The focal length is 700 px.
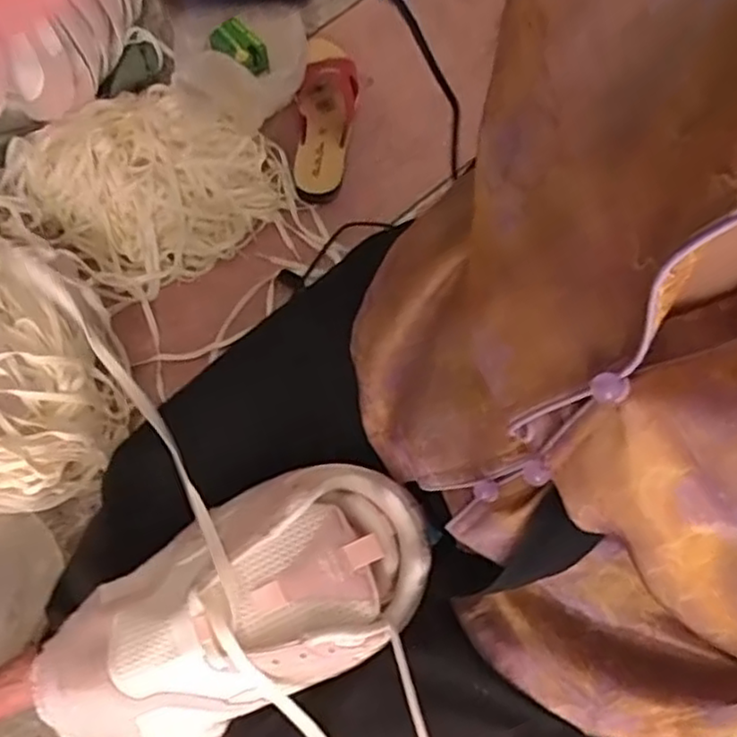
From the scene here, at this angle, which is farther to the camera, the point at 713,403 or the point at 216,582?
the point at 216,582

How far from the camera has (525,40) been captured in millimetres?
266

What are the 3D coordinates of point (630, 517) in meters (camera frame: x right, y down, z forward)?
(0.091, 0.052, 0.247)

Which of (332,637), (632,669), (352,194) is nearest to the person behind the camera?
(632,669)

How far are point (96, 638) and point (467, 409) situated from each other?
10.50 inches

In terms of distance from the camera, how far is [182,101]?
0.88m

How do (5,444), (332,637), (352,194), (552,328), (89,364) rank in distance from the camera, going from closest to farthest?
1. (552,328)
2. (332,637)
3. (5,444)
4. (89,364)
5. (352,194)

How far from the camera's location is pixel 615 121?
9.77 inches

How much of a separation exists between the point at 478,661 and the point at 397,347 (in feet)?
0.62

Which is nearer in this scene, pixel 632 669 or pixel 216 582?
pixel 632 669

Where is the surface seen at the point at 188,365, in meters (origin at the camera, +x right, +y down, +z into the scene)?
(-0.231, -0.004, 0.884)

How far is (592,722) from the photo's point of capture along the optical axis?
1.201 ft

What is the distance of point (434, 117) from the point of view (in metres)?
0.99

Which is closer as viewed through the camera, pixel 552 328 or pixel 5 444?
pixel 552 328

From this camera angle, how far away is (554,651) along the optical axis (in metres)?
0.38

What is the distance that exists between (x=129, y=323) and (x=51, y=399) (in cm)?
24.0

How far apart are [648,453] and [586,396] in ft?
0.09

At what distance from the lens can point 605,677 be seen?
1.185 feet

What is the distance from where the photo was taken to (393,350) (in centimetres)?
41.6

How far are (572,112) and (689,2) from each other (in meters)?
0.05

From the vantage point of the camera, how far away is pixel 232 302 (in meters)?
0.93

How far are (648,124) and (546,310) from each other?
6.8cm

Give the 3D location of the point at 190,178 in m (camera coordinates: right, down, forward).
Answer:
(-0.219, -0.233, 0.862)
